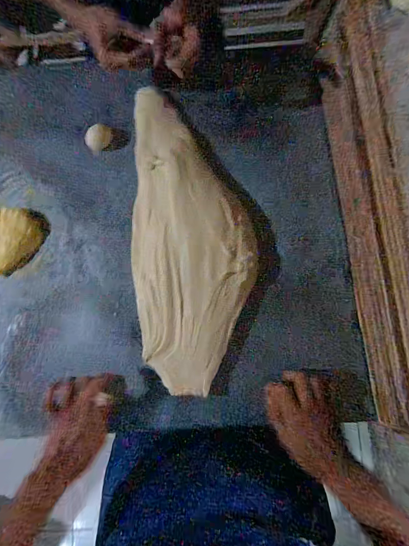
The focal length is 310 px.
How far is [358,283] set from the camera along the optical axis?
18.94 inches

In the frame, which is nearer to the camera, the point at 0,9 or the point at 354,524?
the point at 354,524

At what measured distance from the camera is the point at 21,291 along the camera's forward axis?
48.6cm

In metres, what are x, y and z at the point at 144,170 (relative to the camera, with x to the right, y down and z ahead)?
(-0.100, -0.169, 0.495)

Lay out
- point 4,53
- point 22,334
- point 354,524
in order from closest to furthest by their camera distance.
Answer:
1. point 354,524
2. point 22,334
3. point 4,53

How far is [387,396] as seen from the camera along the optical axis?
425mm

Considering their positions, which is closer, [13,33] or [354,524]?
[354,524]

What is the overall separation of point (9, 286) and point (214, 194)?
363mm

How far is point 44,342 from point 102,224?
0.208 metres

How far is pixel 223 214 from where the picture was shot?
1.530 feet

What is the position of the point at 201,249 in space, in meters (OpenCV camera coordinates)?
(-0.006, -0.036, 0.456)

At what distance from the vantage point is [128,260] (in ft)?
1.634

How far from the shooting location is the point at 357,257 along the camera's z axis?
0.481 metres

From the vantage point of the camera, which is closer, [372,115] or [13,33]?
[372,115]

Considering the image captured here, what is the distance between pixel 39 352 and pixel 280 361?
0.375 metres

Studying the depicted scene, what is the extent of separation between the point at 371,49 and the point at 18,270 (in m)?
0.623

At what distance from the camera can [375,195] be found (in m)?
0.434

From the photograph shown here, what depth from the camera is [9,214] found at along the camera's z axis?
48.2 cm

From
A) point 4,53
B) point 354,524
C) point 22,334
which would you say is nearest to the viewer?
point 354,524

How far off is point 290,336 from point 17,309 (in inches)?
17.24

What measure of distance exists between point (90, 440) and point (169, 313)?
0.211m

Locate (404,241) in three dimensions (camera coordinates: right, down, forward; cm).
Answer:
(24.6, -4.0, 39.3)

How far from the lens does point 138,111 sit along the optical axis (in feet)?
1.682
